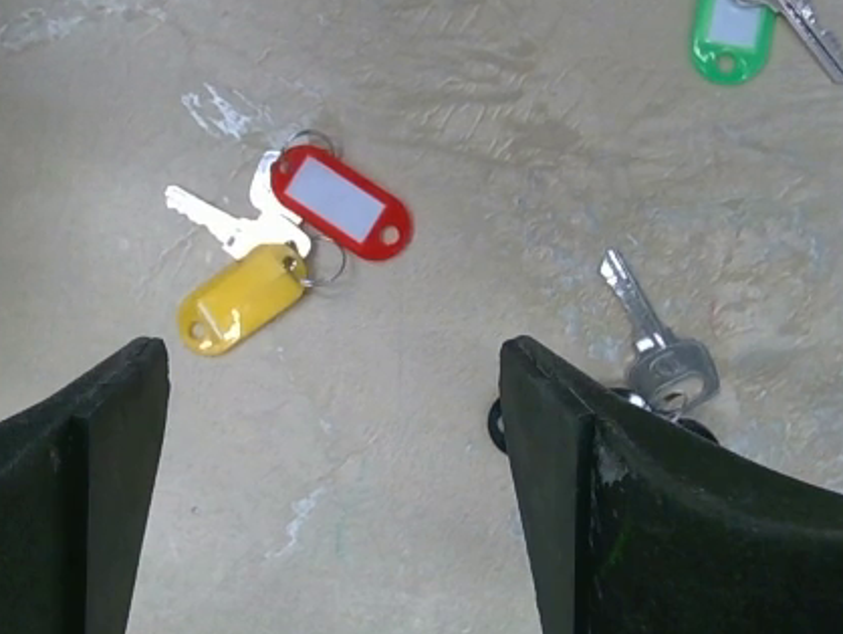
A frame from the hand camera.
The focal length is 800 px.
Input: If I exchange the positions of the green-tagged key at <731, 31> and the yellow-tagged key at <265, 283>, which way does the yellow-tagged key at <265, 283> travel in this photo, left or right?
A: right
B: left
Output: A
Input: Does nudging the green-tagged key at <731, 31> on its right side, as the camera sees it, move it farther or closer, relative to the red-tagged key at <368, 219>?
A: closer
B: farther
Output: A
